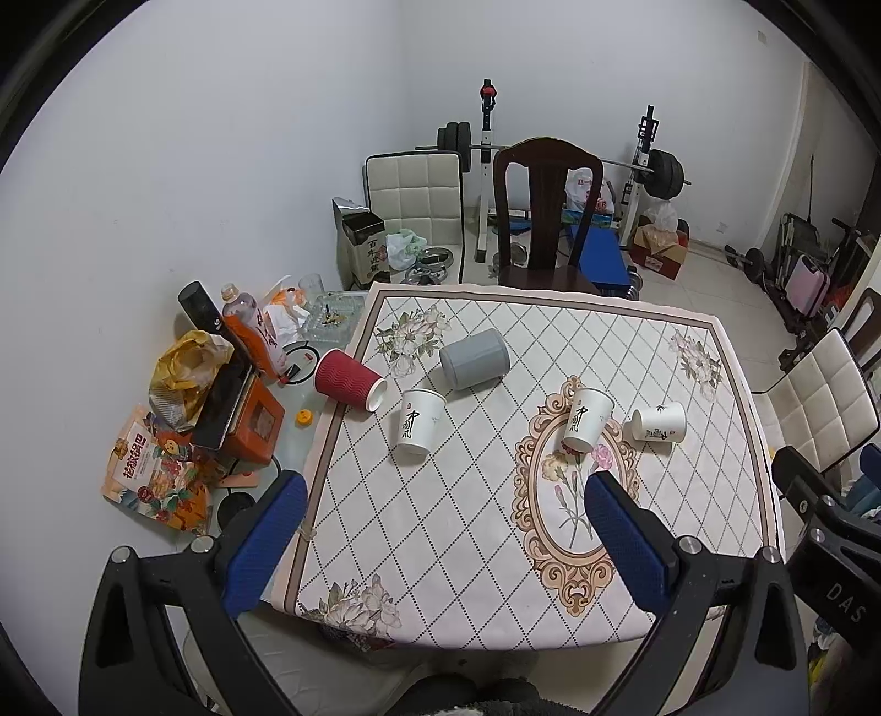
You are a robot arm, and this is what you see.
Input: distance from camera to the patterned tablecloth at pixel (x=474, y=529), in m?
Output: Close to 0.460 metres.
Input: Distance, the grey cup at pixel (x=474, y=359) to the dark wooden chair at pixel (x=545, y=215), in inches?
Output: Around 35.7 inches, point to point.
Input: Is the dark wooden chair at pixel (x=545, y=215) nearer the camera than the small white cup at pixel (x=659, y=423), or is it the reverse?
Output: The small white cup is the nearer one.
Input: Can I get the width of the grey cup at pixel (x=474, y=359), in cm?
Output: About 11.2 centimetres across.
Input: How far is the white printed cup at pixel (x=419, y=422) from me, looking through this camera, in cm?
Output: I'd say 50.8 centimetres.
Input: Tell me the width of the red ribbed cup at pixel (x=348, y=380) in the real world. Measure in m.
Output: Something like 0.075 metres.
